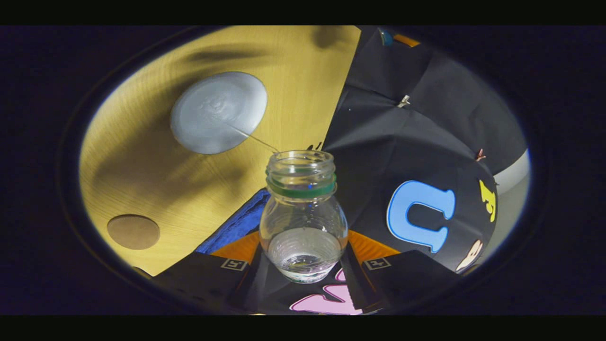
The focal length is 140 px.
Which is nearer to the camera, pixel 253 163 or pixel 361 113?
pixel 253 163

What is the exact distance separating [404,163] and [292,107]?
520 mm

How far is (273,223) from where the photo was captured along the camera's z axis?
93mm

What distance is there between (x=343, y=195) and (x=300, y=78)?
41.9 cm

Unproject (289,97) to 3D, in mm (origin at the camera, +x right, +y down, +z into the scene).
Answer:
(-25, -172, 212)

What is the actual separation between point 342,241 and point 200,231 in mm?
273

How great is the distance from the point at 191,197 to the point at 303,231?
0.603 feet

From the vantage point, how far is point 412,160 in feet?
1.549

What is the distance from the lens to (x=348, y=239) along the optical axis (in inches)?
4.46

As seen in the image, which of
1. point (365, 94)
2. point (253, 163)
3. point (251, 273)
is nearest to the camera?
point (251, 273)

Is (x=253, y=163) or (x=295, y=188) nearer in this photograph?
(x=295, y=188)

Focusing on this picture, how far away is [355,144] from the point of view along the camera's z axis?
615 millimetres

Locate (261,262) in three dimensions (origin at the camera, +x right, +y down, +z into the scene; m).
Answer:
(-0.031, 0.068, 0.087)

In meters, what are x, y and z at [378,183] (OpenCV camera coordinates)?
(0.272, 0.008, 0.472)

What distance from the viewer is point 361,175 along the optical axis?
20.23 inches

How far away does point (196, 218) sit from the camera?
19.1 centimetres

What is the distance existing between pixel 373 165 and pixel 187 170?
1.930ft

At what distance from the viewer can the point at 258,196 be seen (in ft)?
1.130

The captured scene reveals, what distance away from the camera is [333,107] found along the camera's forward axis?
422 millimetres

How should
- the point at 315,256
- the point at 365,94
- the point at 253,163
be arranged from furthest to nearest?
the point at 365,94
the point at 253,163
the point at 315,256

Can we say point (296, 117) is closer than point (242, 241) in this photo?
No

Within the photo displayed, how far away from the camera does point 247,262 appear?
0.247ft

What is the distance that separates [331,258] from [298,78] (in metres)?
0.286
